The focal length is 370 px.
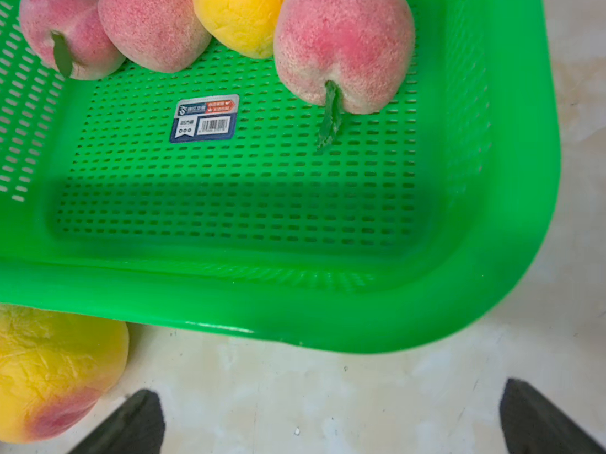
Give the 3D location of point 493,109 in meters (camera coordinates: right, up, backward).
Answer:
(0.065, 0.037, -0.119)

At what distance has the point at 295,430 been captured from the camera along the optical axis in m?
0.21

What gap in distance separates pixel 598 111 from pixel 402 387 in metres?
0.18

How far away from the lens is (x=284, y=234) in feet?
0.79

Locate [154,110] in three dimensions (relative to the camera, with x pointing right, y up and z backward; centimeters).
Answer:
(-11.9, 8.9, -30.4)

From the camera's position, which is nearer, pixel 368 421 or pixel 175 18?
pixel 368 421

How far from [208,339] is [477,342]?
0.522 ft

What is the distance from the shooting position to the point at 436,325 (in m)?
0.11

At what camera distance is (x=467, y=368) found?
0.19 meters

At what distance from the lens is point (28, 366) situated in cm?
20.5

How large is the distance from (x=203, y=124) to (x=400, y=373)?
20.7 cm

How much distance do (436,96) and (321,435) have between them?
0.20 meters

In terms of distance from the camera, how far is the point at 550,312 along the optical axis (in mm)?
180

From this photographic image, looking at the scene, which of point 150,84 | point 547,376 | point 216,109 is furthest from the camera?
point 150,84

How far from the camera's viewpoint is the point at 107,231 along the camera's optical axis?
0.29 m

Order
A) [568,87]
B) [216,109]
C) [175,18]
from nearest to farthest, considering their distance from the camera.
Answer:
[568,87] → [175,18] → [216,109]

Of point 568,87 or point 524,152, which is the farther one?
point 568,87

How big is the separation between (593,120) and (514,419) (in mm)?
181

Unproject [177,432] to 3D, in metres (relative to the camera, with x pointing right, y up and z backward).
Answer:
(-0.073, -0.113, -0.238)

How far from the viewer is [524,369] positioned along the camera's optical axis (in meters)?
0.18

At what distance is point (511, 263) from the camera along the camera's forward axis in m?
0.11

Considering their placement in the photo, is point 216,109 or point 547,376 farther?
point 216,109

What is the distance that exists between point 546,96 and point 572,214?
10.5 cm
